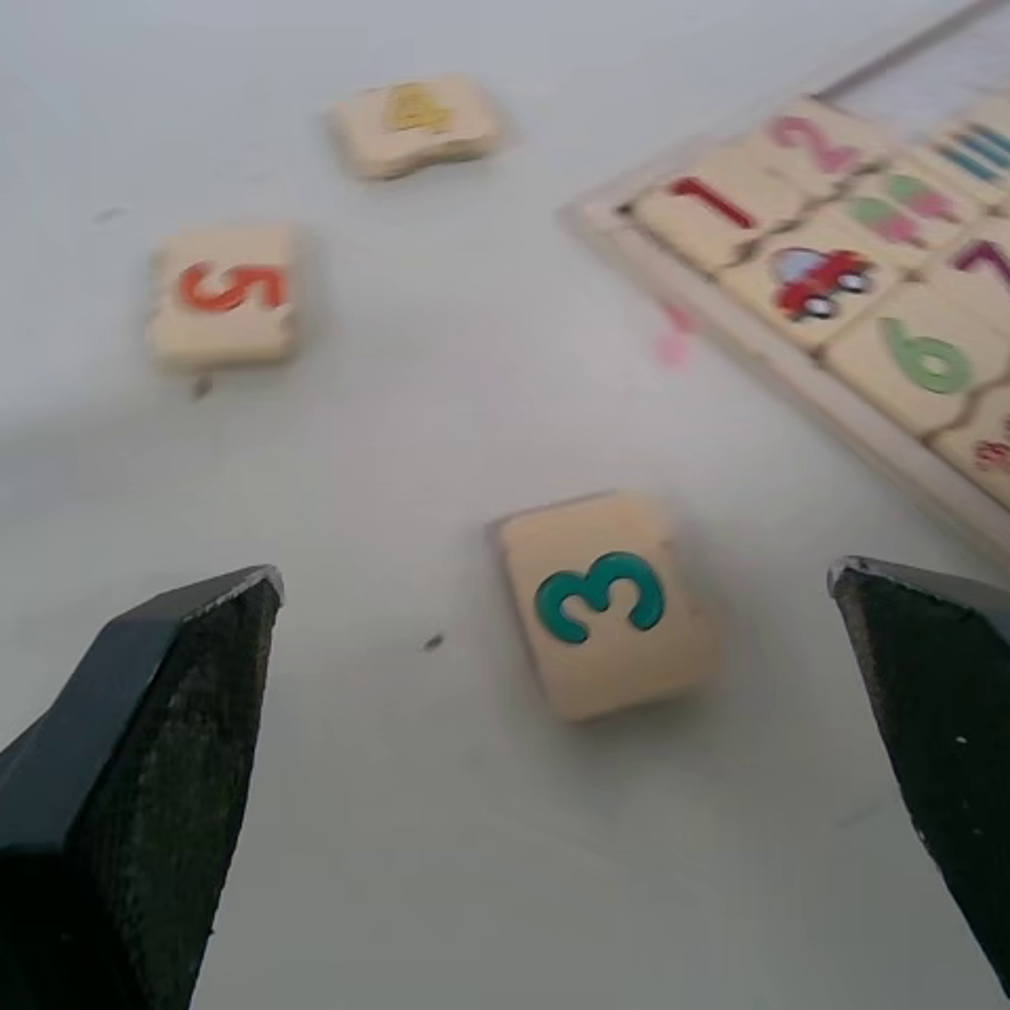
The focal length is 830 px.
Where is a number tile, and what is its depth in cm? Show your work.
Pixel: (918, 356)
Opposite edges: (867, 315), (971, 397)
Size in the image = √((971 − 867)² + (397 − 315)²) = 132 px
Actual size ≈ 2.7 cm
Distance = focal length × actual size / size in the image = 830 × 2.7 / 132 = 17.0 cm
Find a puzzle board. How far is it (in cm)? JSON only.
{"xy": [914, 240], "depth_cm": 18.8}
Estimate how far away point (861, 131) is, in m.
0.208
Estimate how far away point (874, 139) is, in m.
0.207
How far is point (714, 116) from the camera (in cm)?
21.1
